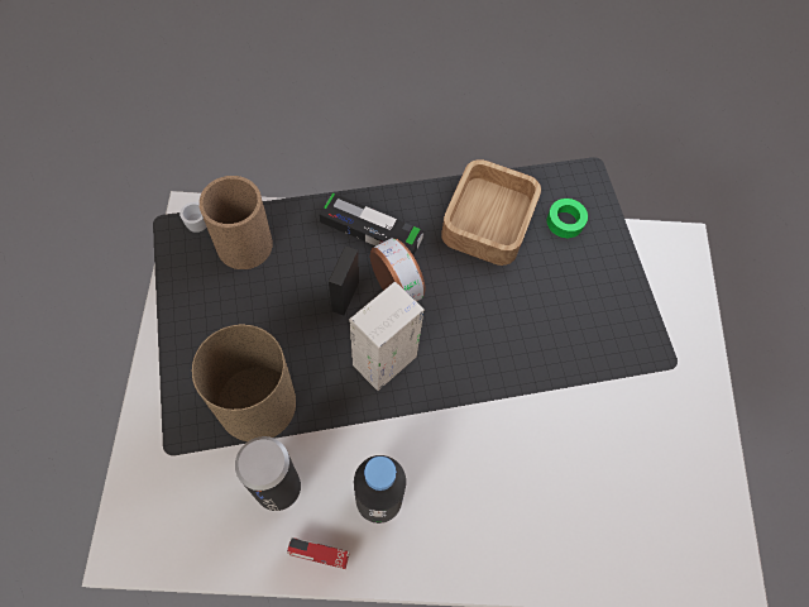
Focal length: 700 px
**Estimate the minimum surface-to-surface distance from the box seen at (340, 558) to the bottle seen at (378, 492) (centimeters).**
4

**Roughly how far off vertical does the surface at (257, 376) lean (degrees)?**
90

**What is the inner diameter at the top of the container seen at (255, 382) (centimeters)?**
9

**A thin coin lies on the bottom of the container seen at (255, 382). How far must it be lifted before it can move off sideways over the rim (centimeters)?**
13

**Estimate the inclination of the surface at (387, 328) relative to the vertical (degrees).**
89

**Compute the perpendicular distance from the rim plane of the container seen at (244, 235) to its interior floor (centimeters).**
10

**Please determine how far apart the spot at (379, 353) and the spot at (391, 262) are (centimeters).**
14

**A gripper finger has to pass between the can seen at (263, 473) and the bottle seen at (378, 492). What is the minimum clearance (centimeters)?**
6

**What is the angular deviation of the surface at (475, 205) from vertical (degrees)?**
90

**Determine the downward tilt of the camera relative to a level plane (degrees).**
65

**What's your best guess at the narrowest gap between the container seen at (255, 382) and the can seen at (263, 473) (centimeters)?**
3

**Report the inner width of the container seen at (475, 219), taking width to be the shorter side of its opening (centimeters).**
9

